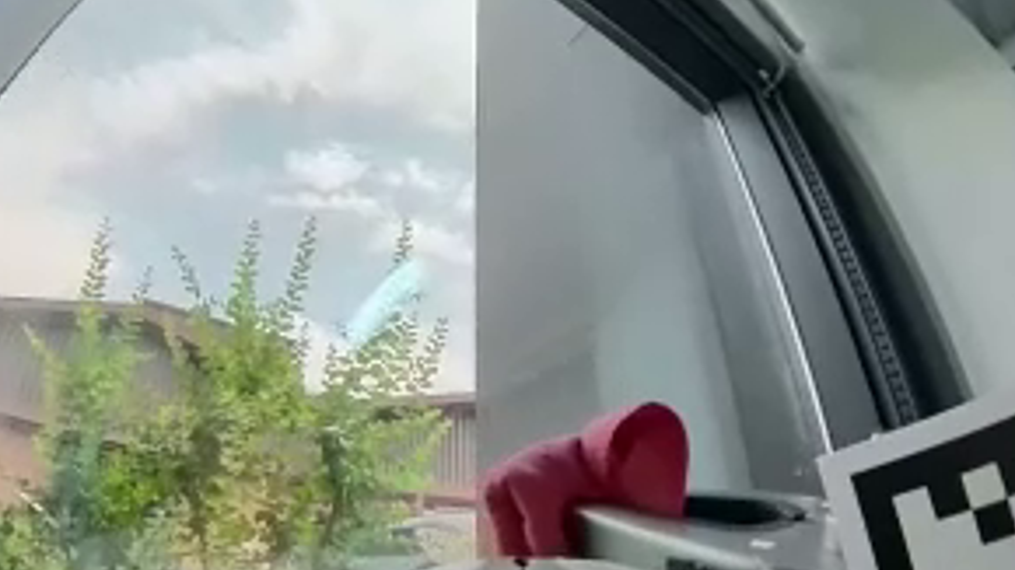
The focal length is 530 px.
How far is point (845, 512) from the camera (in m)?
0.112
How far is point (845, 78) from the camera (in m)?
0.634
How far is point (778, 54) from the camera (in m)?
0.667
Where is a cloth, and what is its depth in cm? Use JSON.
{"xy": [628, 459], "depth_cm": 21.6}
